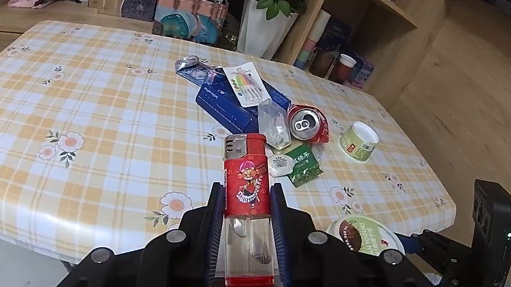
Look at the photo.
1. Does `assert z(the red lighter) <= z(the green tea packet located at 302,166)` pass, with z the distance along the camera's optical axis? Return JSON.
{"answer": "yes"}
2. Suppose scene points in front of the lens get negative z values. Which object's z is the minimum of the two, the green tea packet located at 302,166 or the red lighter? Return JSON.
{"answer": "the green tea packet"}
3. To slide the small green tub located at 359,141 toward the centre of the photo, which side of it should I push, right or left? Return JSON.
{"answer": "right"}
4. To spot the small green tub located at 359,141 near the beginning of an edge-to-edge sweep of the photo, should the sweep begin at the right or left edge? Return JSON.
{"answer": "right"}
